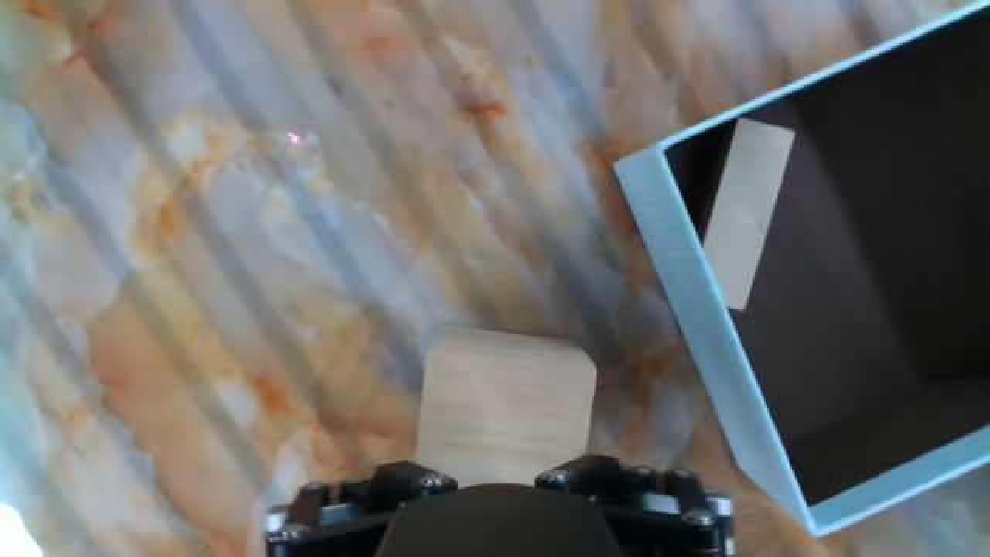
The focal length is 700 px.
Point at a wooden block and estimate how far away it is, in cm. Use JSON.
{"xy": [508, 406], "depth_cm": 24.2}
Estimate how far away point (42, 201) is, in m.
0.289
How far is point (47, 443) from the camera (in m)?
0.297
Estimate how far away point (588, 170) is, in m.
0.296
